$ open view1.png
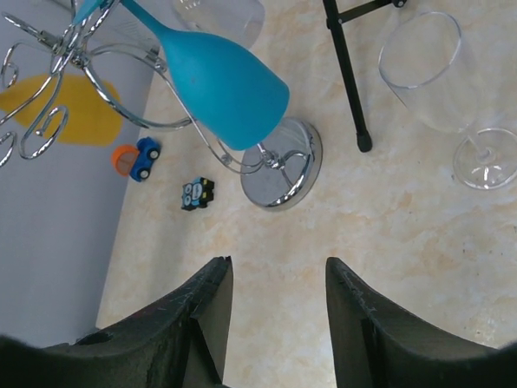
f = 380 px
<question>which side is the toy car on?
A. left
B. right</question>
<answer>A. left</answer>
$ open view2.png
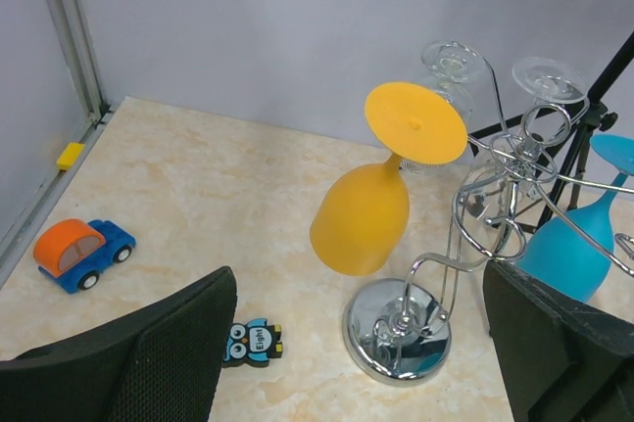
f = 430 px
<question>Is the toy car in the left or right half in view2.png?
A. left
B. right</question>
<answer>A. left</answer>
